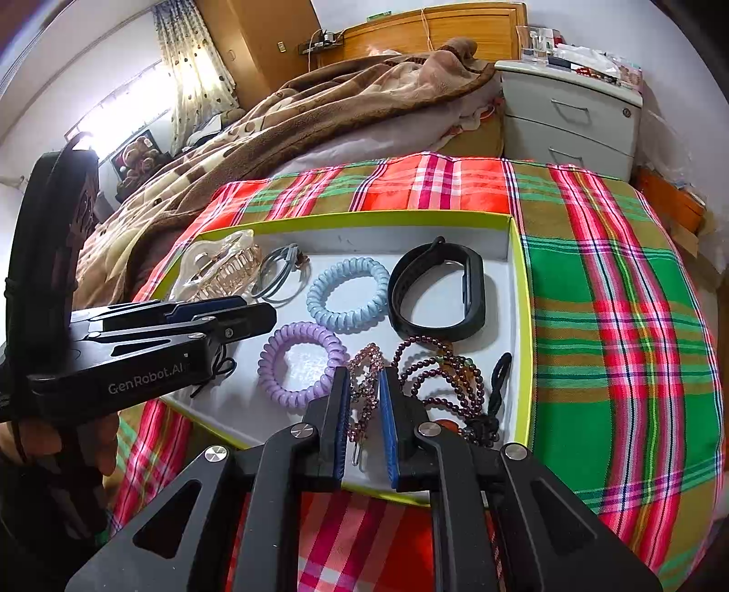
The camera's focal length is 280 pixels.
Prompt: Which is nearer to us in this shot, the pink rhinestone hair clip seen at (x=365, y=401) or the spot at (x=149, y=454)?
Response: It looks like the pink rhinestone hair clip seen at (x=365, y=401) is nearer.

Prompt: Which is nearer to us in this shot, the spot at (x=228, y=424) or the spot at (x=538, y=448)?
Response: It looks like the spot at (x=538, y=448) is nearer.

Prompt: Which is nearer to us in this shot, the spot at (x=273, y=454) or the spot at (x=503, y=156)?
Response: It looks like the spot at (x=273, y=454) is nearer.

